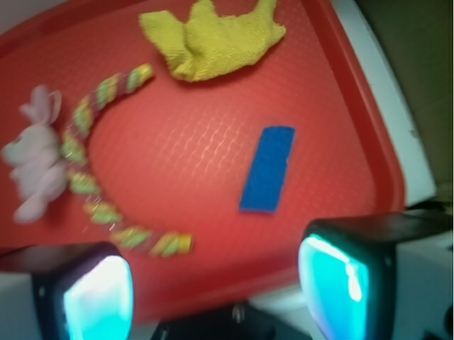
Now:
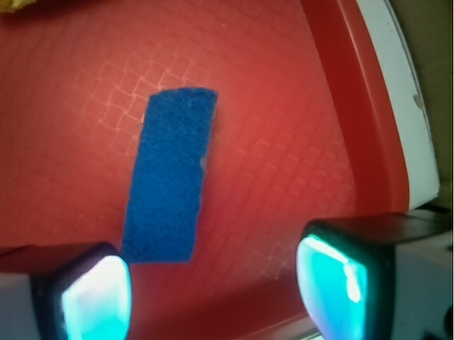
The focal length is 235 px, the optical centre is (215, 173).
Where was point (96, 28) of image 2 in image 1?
[233, 95]
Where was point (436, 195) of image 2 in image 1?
[433, 195]
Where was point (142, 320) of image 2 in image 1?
[246, 254]
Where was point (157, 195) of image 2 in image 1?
[266, 175]
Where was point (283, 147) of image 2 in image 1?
[329, 157]
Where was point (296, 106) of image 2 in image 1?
[336, 136]
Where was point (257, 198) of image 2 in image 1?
[314, 185]
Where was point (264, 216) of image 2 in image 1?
[319, 196]
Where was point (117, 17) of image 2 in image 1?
[243, 90]
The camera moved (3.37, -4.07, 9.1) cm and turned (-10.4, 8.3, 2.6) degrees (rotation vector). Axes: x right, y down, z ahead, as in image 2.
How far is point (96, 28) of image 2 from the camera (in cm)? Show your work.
Same point in image 1: (233, 95)
Lens distortion: too large to triangulate
Depth ~ 9.5 cm
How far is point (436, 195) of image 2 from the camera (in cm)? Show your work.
Same point in image 1: (433, 195)
Lens distortion: too large to triangulate
Depth ~ 13.0 cm
